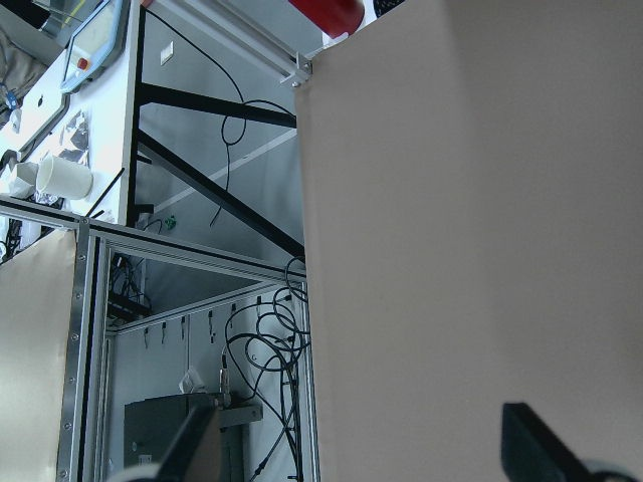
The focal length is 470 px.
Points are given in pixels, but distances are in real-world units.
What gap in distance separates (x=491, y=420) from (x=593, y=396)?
0.099 metres

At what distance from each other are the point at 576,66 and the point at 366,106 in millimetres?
272

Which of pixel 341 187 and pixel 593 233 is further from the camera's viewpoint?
pixel 341 187

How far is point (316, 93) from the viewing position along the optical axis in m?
0.748

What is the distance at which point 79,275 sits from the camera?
972 millimetres

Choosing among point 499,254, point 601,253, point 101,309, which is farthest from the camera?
point 101,309

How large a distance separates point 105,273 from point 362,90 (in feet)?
2.262

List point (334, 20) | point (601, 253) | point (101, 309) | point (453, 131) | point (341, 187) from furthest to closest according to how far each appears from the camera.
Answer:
point (101, 309) > point (334, 20) > point (341, 187) > point (453, 131) > point (601, 253)

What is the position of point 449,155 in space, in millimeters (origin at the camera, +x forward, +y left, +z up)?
(572, -156, 108)

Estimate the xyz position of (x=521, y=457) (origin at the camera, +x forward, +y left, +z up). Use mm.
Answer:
(127, -54, -58)

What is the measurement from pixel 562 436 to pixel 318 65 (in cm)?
61.6

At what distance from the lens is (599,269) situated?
44.3 centimetres

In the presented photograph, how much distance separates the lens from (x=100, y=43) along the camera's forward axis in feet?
4.708

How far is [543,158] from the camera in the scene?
500 mm

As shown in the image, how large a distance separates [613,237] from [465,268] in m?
0.147

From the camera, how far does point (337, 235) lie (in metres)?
0.654

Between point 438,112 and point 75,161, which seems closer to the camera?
point 438,112

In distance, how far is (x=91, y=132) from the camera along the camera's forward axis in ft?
4.712

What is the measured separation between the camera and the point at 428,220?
57.1 centimetres

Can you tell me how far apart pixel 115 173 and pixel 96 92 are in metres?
0.416

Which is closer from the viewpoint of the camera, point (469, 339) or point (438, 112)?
point (469, 339)

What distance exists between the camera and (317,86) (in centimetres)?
75.0

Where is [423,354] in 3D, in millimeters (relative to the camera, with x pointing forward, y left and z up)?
(536, -116, -128)
